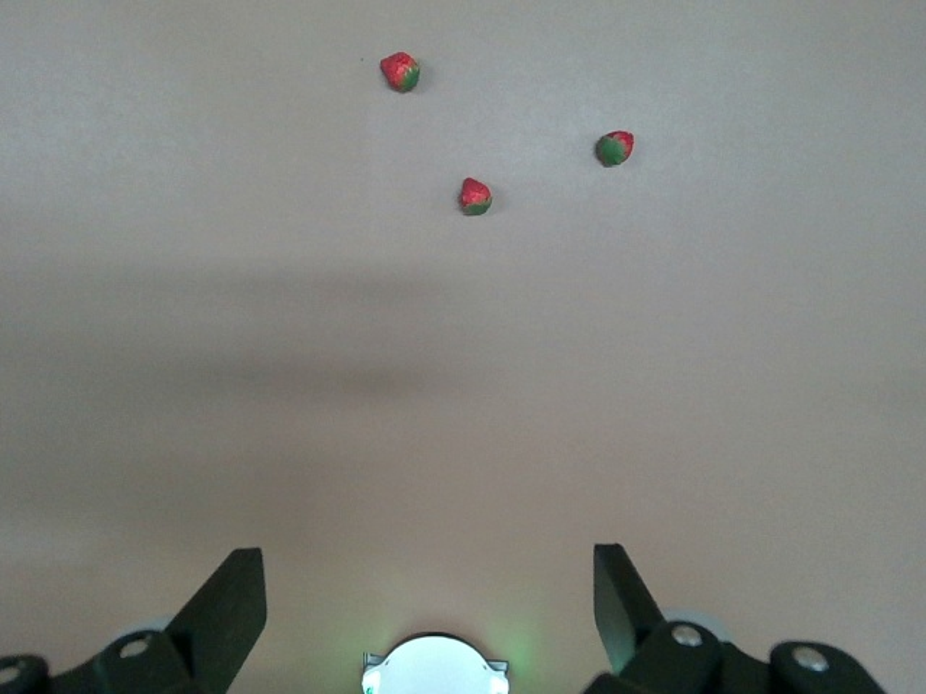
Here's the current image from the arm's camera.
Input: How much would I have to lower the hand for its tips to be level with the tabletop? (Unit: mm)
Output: The drop is 452 millimeters.
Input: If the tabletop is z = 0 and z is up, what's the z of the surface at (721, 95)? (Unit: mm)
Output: It's 0 millimeters up.
